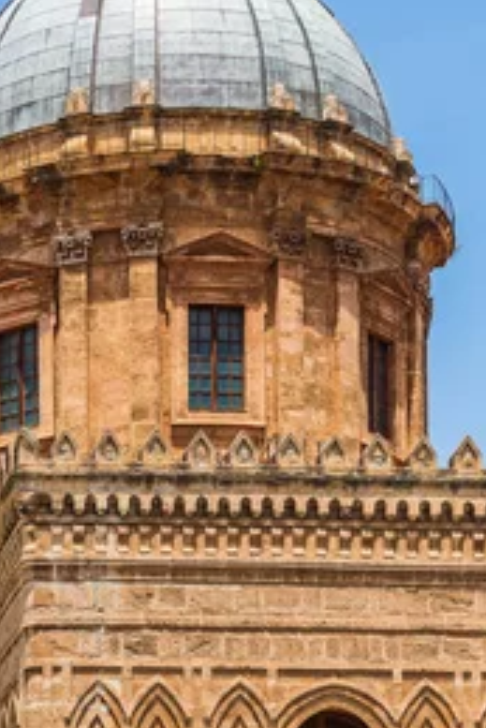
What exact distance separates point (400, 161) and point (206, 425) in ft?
21.2

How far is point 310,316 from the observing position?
58173 mm

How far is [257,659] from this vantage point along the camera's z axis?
5030 centimetres

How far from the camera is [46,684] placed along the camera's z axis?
49.7 m

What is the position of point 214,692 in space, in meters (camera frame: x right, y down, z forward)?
(-0.39, 4.52, 50.10)

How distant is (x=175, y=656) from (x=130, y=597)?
1.02m

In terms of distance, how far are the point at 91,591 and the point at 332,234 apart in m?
10.6

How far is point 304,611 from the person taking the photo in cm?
5060

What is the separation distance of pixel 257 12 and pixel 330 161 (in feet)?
11.3

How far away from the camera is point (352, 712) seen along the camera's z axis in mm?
50488

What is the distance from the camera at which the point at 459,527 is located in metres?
51.0

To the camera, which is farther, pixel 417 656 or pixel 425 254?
pixel 425 254

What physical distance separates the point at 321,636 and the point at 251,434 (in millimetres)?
7354

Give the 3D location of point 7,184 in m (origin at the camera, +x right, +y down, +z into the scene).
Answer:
(-3.79, -2.89, 58.84)

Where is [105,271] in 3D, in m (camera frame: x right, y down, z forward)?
(-2.18, -1.47, 57.94)

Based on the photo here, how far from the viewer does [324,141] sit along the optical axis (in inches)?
2322

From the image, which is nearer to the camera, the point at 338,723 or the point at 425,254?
the point at 338,723

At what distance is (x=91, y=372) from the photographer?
57.4 m

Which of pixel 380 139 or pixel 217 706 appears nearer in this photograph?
pixel 217 706

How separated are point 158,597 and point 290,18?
46.2 feet

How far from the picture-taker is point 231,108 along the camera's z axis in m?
58.9
